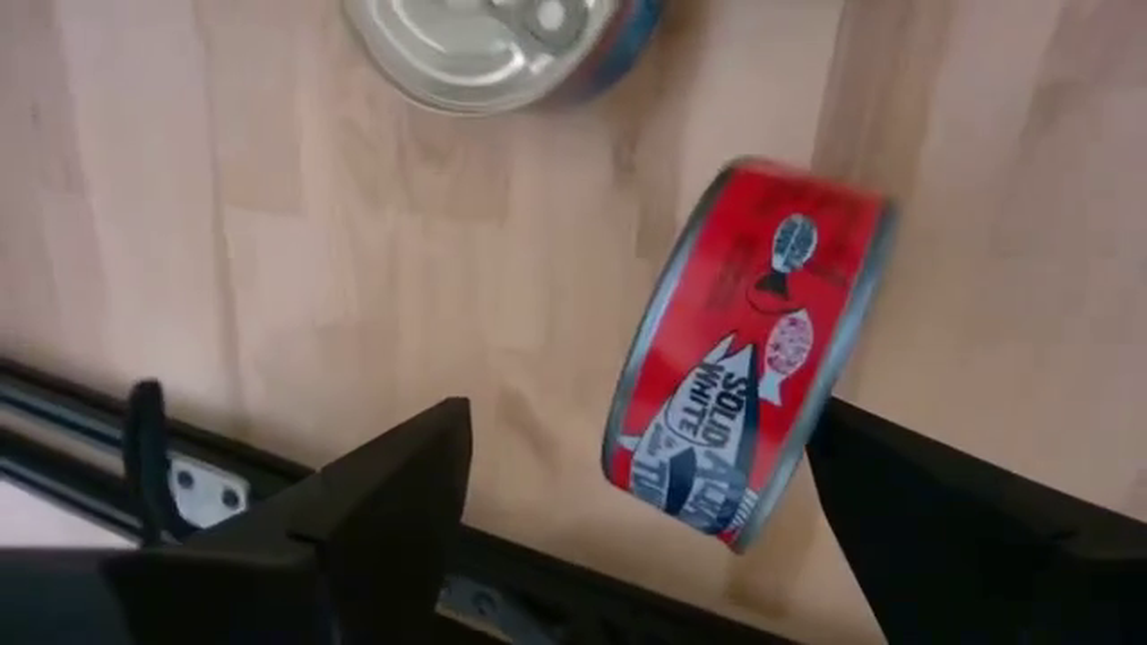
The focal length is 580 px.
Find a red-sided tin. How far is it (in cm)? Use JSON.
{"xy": [746, 332], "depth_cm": 9.8}
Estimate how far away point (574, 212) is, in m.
0.192
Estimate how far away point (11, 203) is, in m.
0.323
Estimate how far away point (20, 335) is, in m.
0.357
